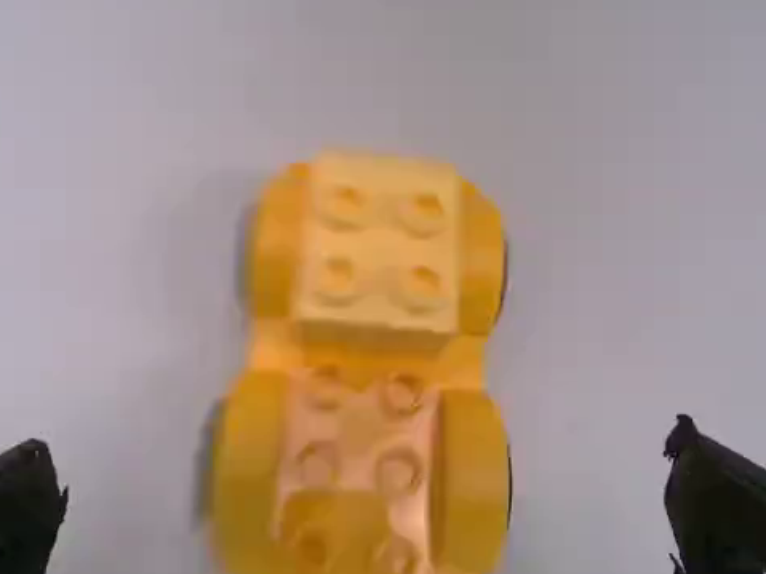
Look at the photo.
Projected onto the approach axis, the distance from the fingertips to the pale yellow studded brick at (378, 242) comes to 0.047 m.
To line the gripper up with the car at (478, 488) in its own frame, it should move 0.022 m to the right and 0.022 m down.
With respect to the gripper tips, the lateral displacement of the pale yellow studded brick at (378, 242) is 0.003 m to the right.
